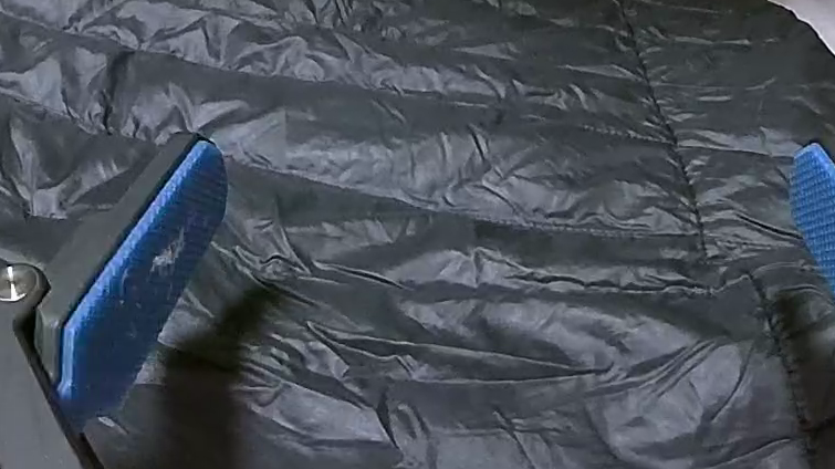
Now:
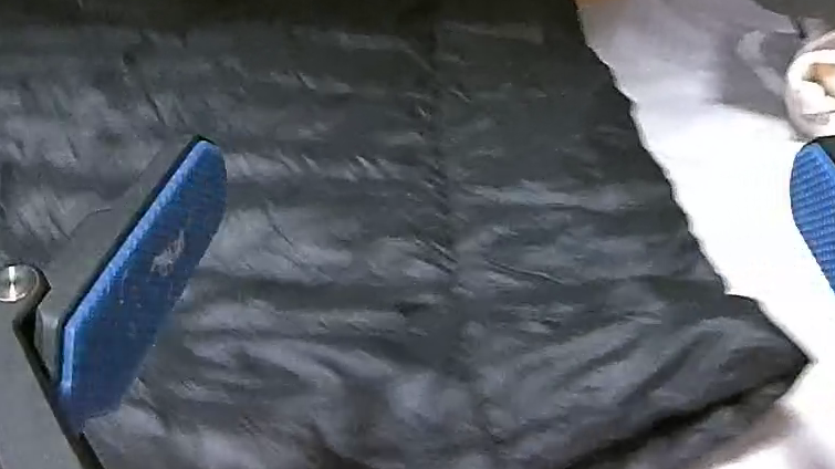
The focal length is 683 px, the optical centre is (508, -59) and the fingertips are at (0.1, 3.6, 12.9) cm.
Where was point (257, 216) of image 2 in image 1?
[460, 141]
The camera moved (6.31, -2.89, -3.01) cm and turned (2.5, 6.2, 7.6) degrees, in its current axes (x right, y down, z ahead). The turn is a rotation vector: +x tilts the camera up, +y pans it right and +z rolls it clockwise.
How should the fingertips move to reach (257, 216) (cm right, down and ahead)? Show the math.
Same point in image 1: (460, 141)
Lens distortion: too large to triangulate
Depth by eye ≈ 22.2 cm
Right of the camera ≈ -9.2 cm
Down from the camera ≈ 10.0 cm
From the fingertips = (right, down, depth) - fingertips = (-9.2, 10.0, 22.2) - (0.1, 3.6, 12.9) = (-9.3, 6.4, 9.3) cm
Would closing now pinch that exact spot? no
